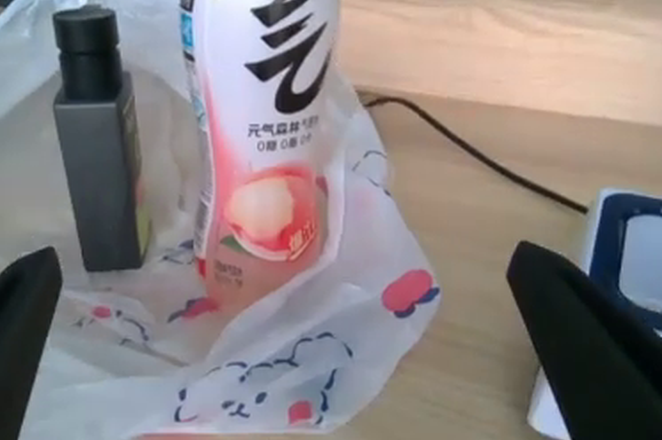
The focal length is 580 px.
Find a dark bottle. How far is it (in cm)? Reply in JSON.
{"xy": [96, 121], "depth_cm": 28.1}
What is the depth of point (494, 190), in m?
0.434
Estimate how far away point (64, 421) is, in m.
0.254
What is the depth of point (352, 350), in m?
0.273
